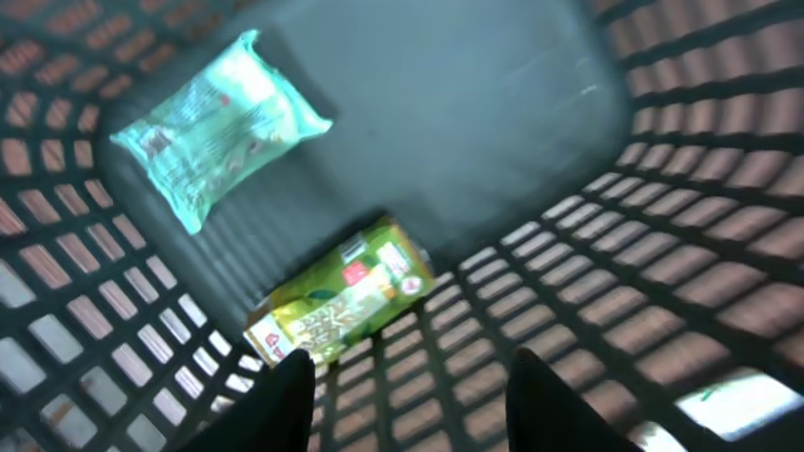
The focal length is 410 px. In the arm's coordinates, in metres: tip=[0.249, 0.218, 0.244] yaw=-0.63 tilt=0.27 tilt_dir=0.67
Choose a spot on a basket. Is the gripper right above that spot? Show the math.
Basket: pixel (704, 188)
Going straight down, the gripper lands at: (380, 214)
Gap right in the picture ~ 0.174 m
Gap up in the picture ~ 0.031 m
Picture right, in the arm's axes = (cos(yaw), sin(yaw)) = (cos(-0.63), sin(-0.63)) = (0.808, -0.589)
Picture up, in the arm's axes = (-sin(yaw), cos(yaw)) = (0.589, 0.808)
Move = gap right * picture right + gap up * picture up = 0.174 * (0.808, -0.589) + 0.031 * (0.589, 0.808) = (0.159, -0.077) m
Target = tip + move = (0.249, 0.218) + (0.159, -0.077) = (0.408, 0.141) m
Length of the move = sqrt(0.159**2 + (-0.077)**2) = 0.177 m
Lined up (within 0.02 m)? 0.177 >= 0.02, so no
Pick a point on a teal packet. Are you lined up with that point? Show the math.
Teal packet: pixel (221, 126)
Going straight down, the gripper lands at: (380, 214)
Gap right in the picture ~ -0.105 m
Gap up in the picture ~ 0.062 m
Picture right, in the arm's axes = (cos(yaw), sin(yaw)) = (cos(-0.63), sin(-0.63)) = (0.808, -0.589)
Picture up, in the arm's axes = (-sin(yaw), cos(yaw)) = (0.589, 0.808)
Move = gap right * picture right + gap up * picture up = -0.105 * (0.808, -0.589) + 0.062 * (0.589, 0.808) = (-0.048, 0.112) m
Target = tip + move = (0.249, 0.218) + (-0.048, 0.112) = (0.201, 0.330) m
Length of the move = sqrt((-0.048)**2 + 0.112**2) = 0.122 m
Lined up (within 0.02 m)? 0.122 >= 0.02, so no
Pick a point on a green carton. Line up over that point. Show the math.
Green carton: pixel (339, 301)
Going straight down, the gripper lands at: (380, 214)
Gap right in the picture ~ -0.028 m
Gap up in the picture ~ -0.054 m
Picture right, in the arm's axes = (cos(yaw), sin(yaw)) = (cos(-0.63), sin(-0.63)) = (0.808, -0.589)
Picture up, in the arm's axes = (-sin(yaw), cos(yaw)) = (0.589, 0.808)
Move = gap right * picture right + gap up * picture up = -0.028 * (0.808, -0.589) + (-0.054) * (0.589, 0.808) = (-0.054, -0.027) m
Target = tip + move = (0.249, 0.218) + (-0.054, -0.027) = (0.195, 0.191) m
Length of the move = sqrt((-0.054)**2 + (-0.027)**2) = 0.060 m
Lined up already (within 0.02 m)? 0.060 >= 0.02, so no
